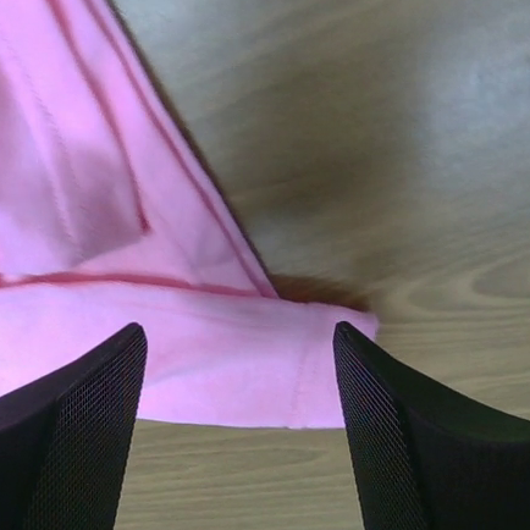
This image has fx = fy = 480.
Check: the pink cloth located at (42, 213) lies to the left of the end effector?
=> yes
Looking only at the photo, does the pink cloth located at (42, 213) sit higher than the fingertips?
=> yes
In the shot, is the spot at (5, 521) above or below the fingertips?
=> below
